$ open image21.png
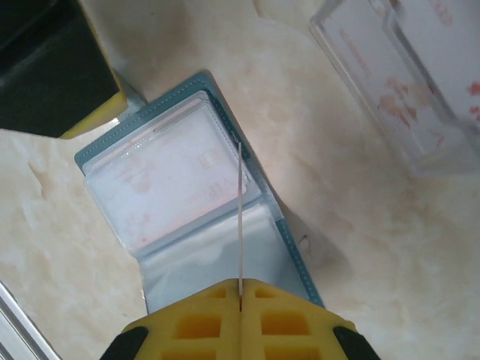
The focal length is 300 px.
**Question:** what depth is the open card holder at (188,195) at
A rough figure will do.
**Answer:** 18 centimetres.

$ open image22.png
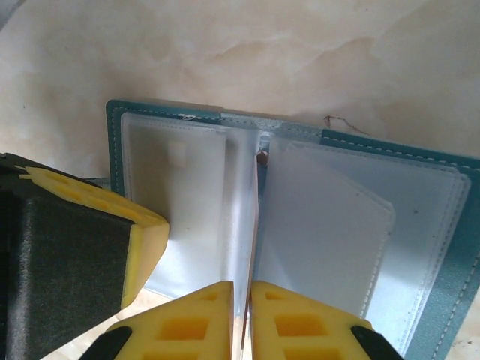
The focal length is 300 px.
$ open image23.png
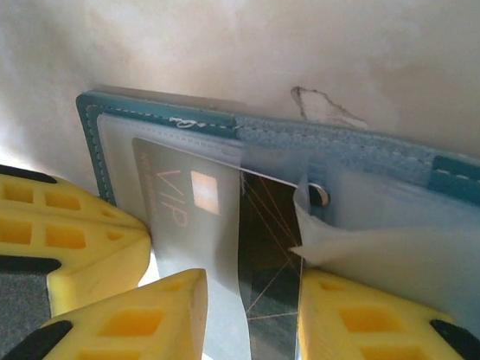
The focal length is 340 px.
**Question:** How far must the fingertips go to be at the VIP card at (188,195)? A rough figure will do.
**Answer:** 3 centimetres.

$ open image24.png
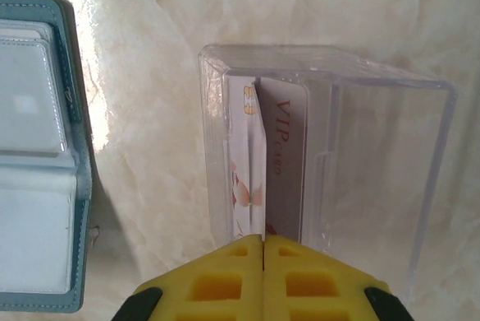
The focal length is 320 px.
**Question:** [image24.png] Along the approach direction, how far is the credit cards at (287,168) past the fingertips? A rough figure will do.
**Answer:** 4 centimetres.

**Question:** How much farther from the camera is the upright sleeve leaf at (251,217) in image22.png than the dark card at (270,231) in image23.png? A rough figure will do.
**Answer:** 5 centimetres.

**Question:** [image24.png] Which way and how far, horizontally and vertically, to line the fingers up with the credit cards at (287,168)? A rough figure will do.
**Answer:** 1 centimetre right / 1 centimetre up.

